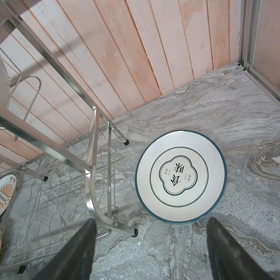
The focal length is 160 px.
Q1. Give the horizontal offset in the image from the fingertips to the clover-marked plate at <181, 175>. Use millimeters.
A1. Right 73 millimeters.

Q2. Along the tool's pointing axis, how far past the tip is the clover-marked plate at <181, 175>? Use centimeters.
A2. 21.8 centimeters.

